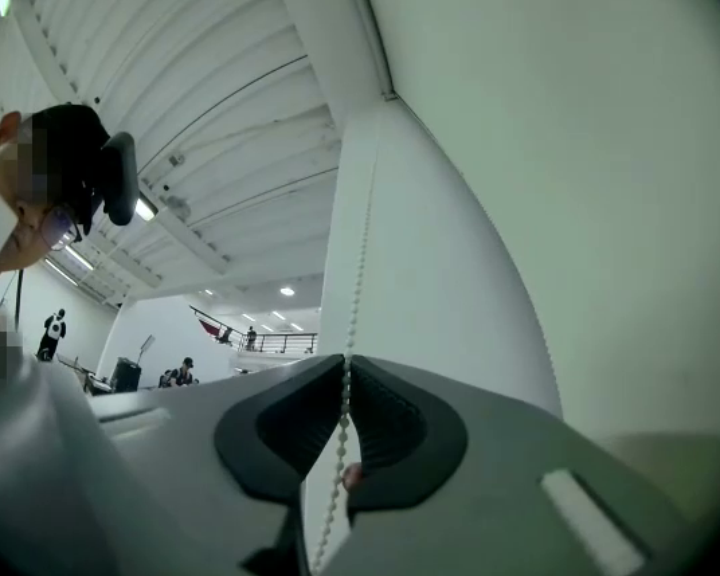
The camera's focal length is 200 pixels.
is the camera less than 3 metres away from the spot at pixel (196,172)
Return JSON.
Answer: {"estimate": true}
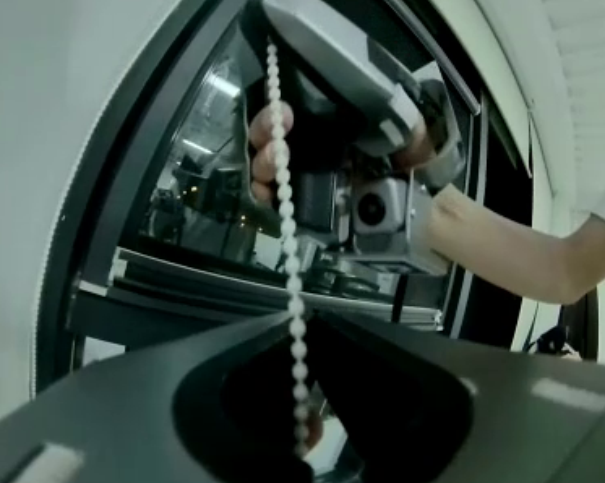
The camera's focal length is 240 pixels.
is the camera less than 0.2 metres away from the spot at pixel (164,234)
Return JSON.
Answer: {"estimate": false}
